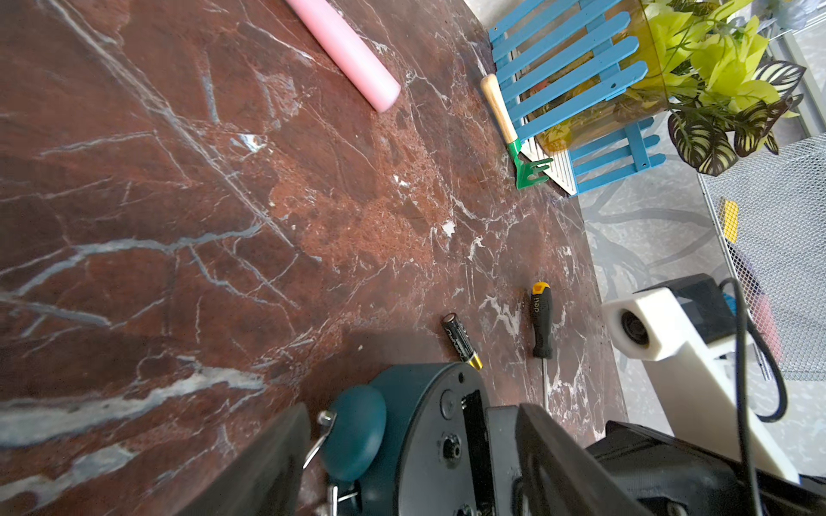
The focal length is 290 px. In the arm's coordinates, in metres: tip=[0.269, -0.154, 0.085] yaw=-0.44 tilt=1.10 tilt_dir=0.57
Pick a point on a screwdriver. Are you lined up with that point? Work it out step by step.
Screwdriver: pixel (540, 296)
Spot straight below the gripper: (327, 411)
Offset right in the image ≈ 0.281 m
Offset up in the image ≈ 0.101 m
Image right, in the arm's axes = (cos(yaw), sin(yaw)) = (cos(-0.44), sin(-0.44)) = (0.905, -0.426)
Image up, in the arm's axes = (-sin(yaw), cos(yaw)) = (0.426, 0.905)
Move = offset right × image right + offset up × image up = 0.281 × (0.905, -0.426) + 0.101 × (0.426, 0.905) = (0.297, -0.028) m
Goal = tip + move = (0.269, -0.154) + (0.297, -0.028) = (0.566, -0.182) m
Distance to move = √(0.297² + (-0.028)²) = 0.298 m
Lined up (within 0.02 m)? 0.298 ≥ 0.02, so no
